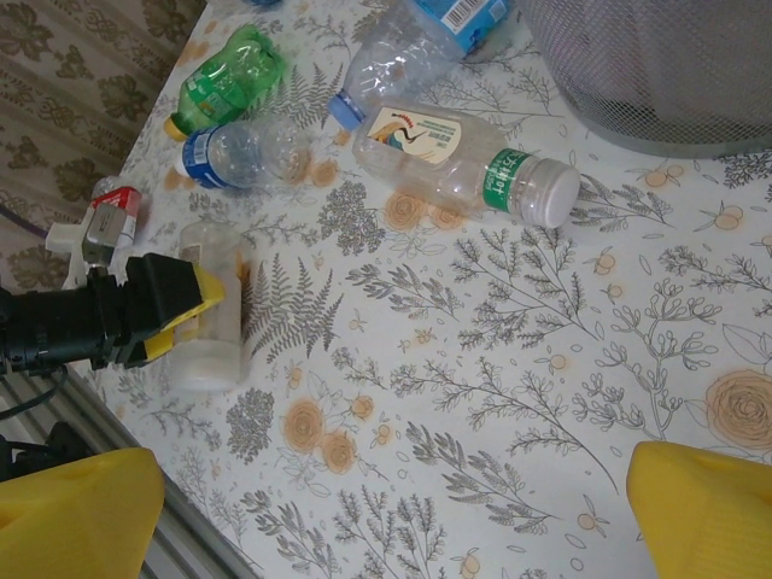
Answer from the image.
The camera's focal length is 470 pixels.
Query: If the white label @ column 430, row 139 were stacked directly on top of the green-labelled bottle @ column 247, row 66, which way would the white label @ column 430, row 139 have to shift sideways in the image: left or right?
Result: left
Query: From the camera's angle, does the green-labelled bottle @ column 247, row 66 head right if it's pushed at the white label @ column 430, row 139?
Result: yes
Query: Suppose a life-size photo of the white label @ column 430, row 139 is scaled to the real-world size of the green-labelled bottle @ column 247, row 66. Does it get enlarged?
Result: yes
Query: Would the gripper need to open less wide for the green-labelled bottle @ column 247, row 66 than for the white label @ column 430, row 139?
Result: no
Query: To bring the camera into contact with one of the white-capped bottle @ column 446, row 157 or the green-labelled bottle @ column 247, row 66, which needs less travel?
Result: the white-capped bottle
